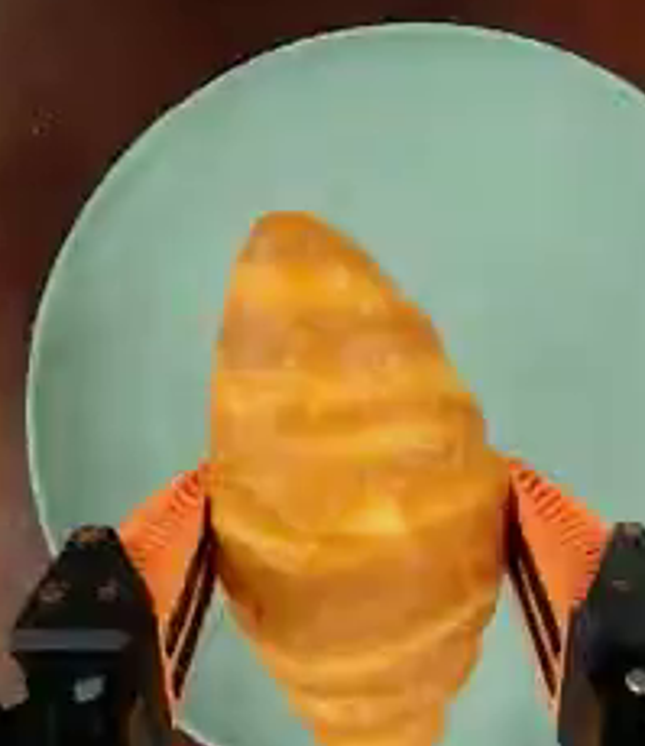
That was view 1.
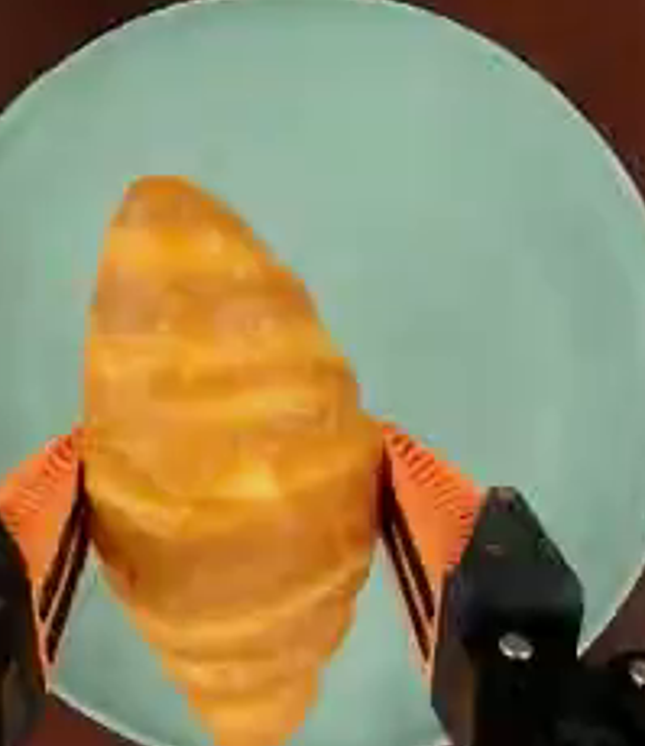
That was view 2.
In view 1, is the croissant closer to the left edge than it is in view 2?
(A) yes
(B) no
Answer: B
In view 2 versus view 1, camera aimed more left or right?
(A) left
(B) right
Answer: B
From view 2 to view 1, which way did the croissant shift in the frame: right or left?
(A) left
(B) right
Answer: B
